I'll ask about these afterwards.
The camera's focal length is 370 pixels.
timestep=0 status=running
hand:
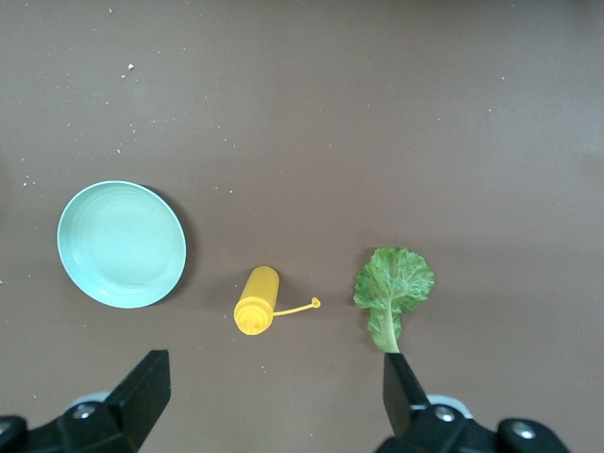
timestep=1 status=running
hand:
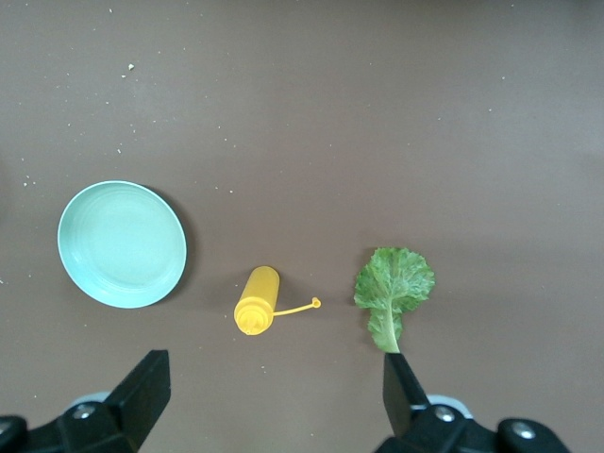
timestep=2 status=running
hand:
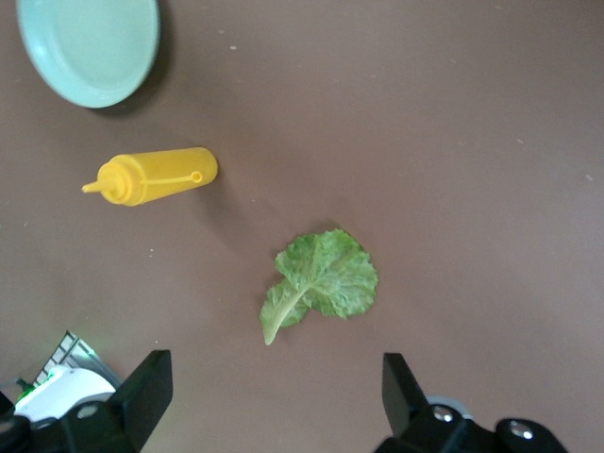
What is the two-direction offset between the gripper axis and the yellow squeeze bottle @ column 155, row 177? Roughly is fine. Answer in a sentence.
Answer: The gripper is lined up with the yellow squeeze bottle @ column 155, row 177 once it moves 12 cm left and 9 cm up.
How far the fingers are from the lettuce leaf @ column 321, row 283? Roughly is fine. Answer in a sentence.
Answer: From the end effector fingertips to the lettuce leaf @ column 321, row 283 it is 28 cm.
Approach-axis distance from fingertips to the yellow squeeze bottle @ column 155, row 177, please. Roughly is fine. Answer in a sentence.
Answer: To be level with the yellow squeeze bottle @ column 155, row 177, the gripper must still advance 18 cm.
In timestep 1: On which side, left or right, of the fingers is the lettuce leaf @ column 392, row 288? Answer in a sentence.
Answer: To reach the lettuce leaf @ column 392, row 288, the hand has to go right.
